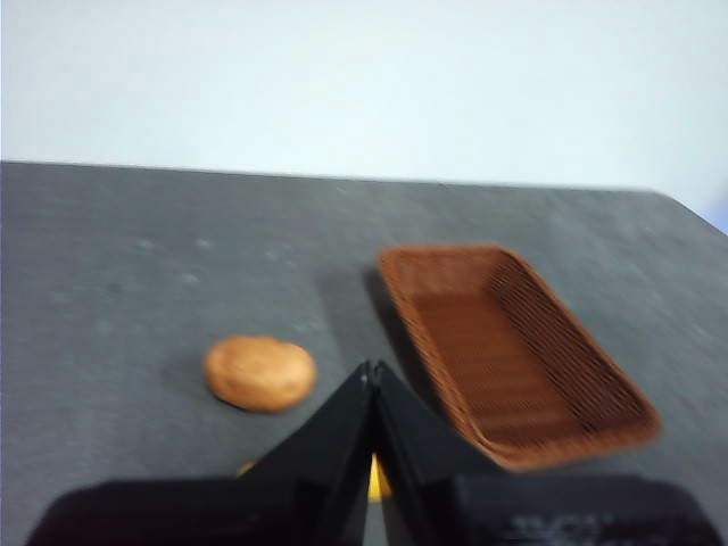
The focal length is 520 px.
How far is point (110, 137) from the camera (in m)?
0.706
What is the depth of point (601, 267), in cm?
79.7
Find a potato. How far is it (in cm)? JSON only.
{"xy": [258, 372], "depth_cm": 42.0}
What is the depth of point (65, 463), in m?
0.381
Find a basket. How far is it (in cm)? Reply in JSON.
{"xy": [512, 353], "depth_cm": 58.1}
